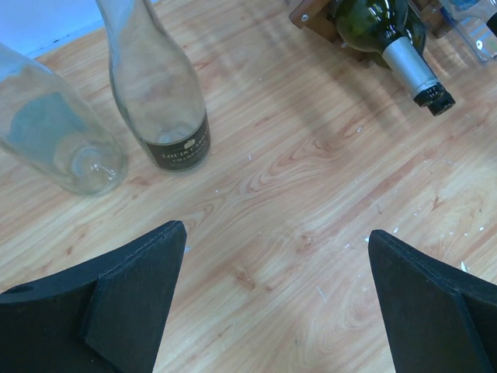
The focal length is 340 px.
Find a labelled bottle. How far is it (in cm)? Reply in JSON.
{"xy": [168, 109], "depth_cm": 29.9}
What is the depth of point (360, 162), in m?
0.47
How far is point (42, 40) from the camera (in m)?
0.48
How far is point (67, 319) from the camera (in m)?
0.07
